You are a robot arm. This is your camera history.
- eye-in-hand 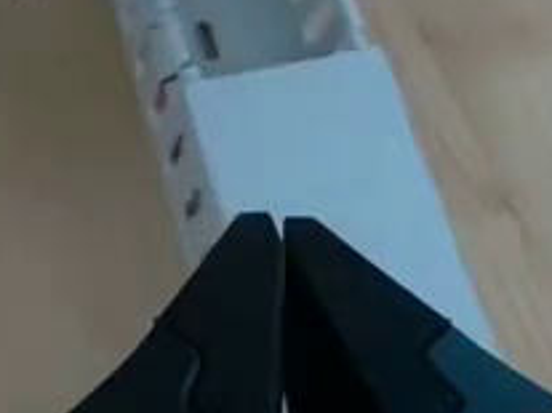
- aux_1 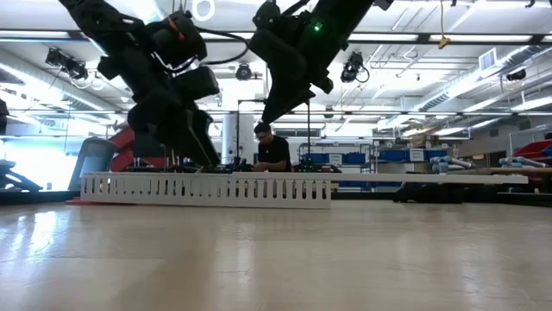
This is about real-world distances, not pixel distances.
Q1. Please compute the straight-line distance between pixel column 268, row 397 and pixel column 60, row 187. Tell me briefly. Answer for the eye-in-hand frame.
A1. Around 17.4 cm, point to point.

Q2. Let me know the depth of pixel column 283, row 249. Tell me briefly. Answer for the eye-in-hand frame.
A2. 9.5 cm from the camera.

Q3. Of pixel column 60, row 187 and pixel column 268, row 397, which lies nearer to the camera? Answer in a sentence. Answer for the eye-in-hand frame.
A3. That's pixel column 268, row 397.

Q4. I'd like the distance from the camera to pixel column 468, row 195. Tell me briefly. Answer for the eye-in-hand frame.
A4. Roughly 25.9 cm from the viewpoint.

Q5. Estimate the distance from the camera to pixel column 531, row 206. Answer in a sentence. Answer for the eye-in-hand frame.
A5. I'd estimate 26.3 cm.

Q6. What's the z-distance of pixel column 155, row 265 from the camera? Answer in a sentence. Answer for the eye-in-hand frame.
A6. I'd say 23.0 cm.

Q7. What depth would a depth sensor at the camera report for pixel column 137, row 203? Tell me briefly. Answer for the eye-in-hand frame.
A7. Looks like 23.3 cm.

